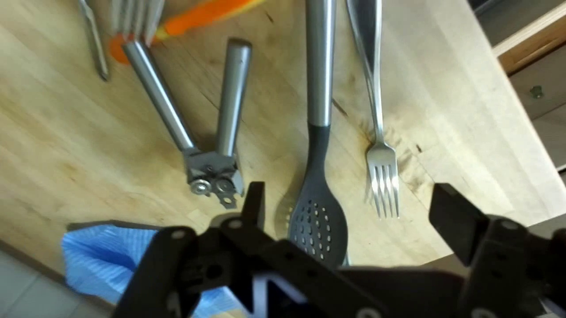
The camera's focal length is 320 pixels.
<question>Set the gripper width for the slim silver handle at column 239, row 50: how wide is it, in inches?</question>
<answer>0.7 inches.</answer>
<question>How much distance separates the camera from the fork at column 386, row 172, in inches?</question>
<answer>12.6 inches.</answer>
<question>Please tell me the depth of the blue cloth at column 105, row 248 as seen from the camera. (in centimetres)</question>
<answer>44.1 centimetres.</answer>
